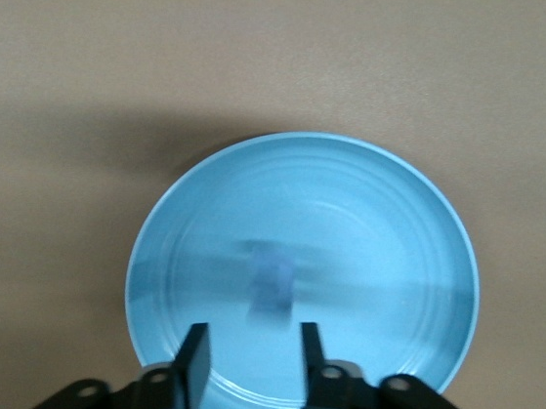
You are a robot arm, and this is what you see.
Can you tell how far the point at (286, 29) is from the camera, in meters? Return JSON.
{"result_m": 0.202}

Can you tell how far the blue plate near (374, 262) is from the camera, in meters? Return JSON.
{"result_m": 0.224}

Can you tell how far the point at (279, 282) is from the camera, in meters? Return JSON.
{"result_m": 0.227}

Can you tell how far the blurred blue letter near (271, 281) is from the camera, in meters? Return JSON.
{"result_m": 0.227}

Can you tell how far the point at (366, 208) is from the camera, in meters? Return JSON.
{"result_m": 0.216}

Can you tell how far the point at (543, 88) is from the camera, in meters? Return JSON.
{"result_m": 0.206}

